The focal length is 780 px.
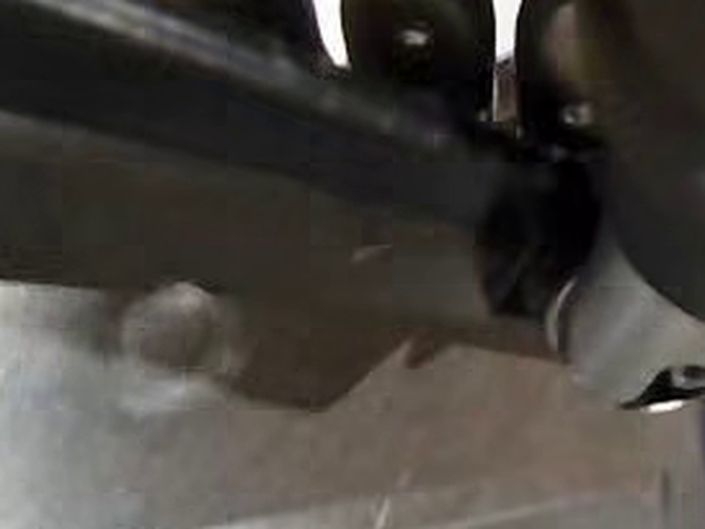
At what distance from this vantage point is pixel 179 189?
0.091 meters

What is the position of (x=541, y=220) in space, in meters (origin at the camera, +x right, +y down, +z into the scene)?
(0.024, -0.006, 0.096)

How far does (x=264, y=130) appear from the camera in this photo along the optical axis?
3.31 inches

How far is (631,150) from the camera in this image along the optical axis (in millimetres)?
68

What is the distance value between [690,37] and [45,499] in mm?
89

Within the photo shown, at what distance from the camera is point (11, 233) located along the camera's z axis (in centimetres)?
8.9

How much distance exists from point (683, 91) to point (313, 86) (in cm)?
3.7

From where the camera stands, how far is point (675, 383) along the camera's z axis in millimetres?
95

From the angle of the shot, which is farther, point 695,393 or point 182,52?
point 695,393

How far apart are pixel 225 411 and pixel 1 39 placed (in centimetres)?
5.9

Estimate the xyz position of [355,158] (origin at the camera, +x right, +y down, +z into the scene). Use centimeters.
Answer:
(0.1, -1.2, 8.9)

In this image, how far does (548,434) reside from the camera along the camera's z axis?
0.490 ft

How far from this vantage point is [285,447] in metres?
0.120

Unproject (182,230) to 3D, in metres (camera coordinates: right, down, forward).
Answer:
(-0.019, -0.004, 0.095)

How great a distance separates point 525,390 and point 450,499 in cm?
2.4

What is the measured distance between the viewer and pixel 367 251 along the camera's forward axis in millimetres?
103

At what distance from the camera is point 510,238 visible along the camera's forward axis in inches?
3.89

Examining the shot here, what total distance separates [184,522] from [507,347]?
0.174 ft

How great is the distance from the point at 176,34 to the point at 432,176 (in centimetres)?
3.3
